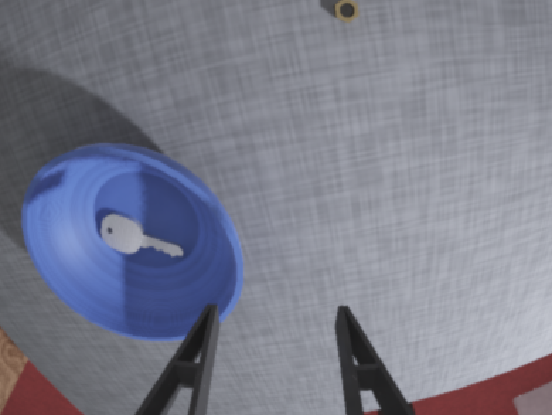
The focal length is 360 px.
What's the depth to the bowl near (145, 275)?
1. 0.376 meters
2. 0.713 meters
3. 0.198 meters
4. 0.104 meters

3

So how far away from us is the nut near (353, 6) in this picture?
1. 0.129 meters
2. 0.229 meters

1

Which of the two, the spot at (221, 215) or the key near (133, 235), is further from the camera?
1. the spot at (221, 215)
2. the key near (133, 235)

2

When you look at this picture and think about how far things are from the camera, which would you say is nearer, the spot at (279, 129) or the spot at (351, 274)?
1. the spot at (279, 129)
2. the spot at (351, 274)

1

